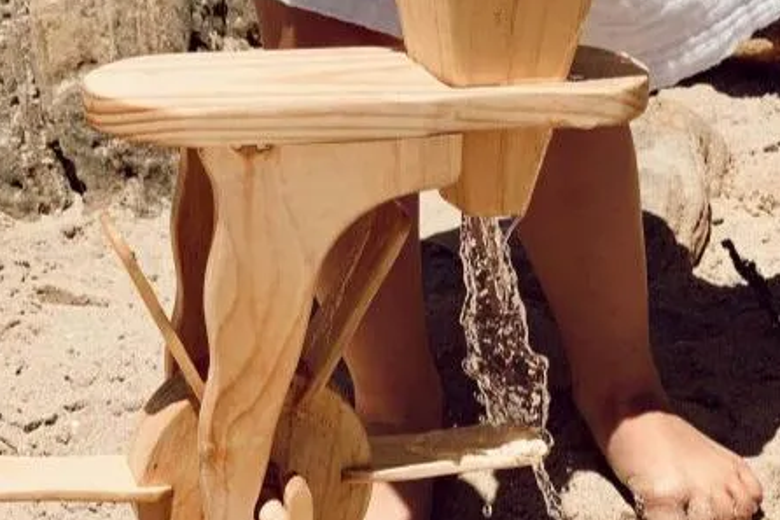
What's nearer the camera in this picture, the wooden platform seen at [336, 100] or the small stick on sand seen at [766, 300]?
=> the wooden platform
